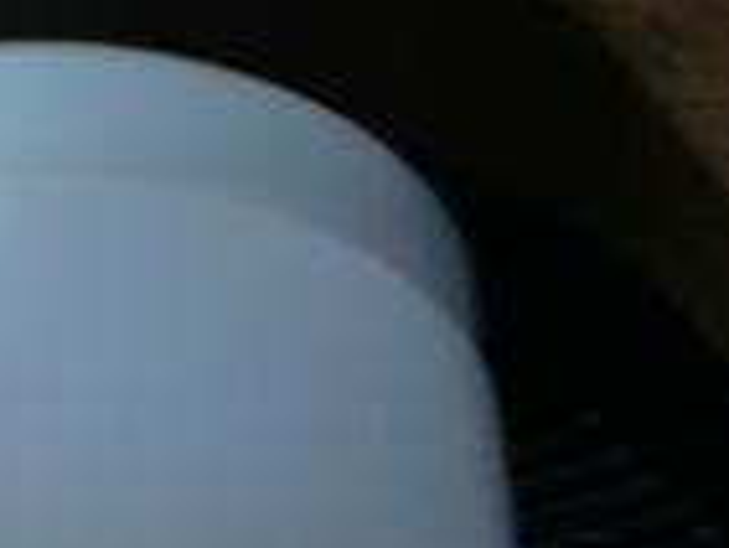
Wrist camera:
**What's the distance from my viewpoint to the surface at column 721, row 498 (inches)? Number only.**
6.2

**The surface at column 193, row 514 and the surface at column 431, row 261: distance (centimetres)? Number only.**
3.0

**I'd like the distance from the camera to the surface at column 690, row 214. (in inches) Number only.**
5.8

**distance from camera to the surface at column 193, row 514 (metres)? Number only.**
0.092

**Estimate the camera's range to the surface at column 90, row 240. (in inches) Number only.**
3.8

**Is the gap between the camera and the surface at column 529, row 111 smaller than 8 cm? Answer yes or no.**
No

